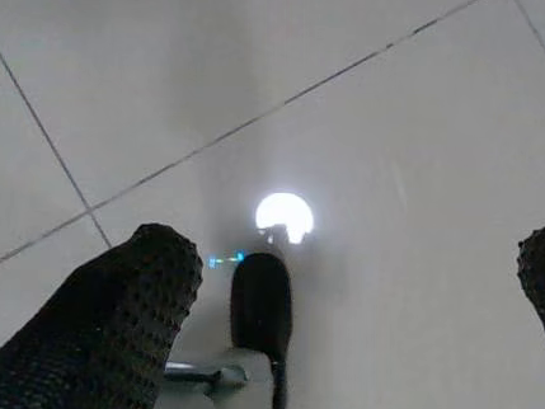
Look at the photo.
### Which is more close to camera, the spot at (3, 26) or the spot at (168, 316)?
the spot at (168, 316)

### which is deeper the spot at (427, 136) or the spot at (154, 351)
the spot at (427, 136)

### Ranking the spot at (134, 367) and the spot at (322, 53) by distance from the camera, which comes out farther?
the spot at (322, 53)

